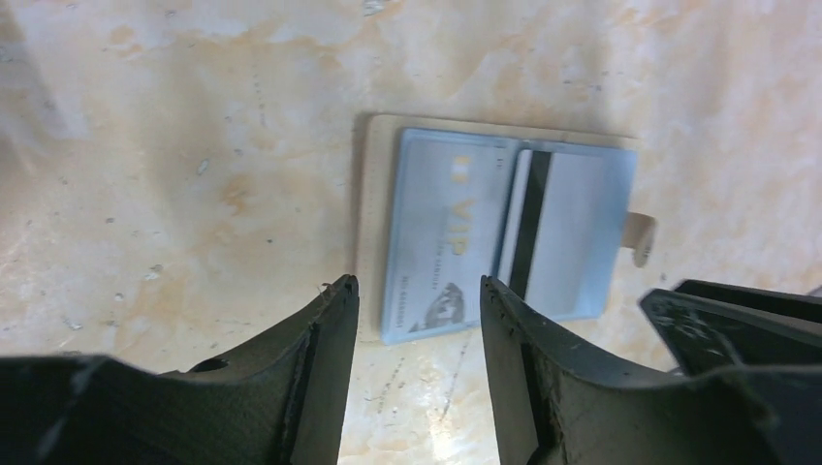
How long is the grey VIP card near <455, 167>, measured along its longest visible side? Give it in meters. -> 0.094
